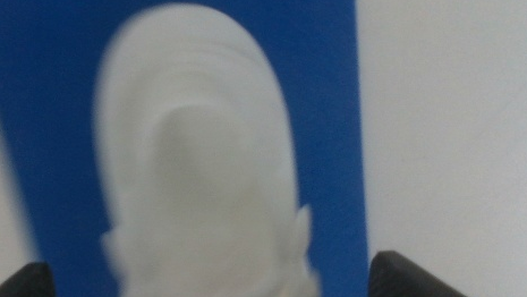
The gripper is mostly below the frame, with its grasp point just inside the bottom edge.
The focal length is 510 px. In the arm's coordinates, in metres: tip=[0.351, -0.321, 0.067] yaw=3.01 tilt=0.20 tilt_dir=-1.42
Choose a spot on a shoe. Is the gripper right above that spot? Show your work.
Shoe: at (198, 193)
Going straight down, the gripper lands at: (222, 241)
Offset right in the image ≈ -0.007 m
Offset up in the image ≈ 0.015 m
Image right, in the arm's axes = (cos(yaw), sin(yaw)) = (cos(3.01), sin(3.01)) = (-0.991, 0.131)
Image up, in the arm's axes = (-sin(yaw), cos(yaw)) = (-0.131, -0.991)
Move = offset right × image right + offset up × image up = -0.007 × (-0.991, 0.131) + 0.015 × (-0.131, -0.991) = (0.005, -0.016) m
New position = tip + move = (0.351, -0.321) + (0.005, -0.016) = (0.356, -0.337) m
Length of the move = √(0.005² + (-0.016)²) = 0.017 m
Lined up (within 0.02 m)? 0.017 < 0.02, so yes
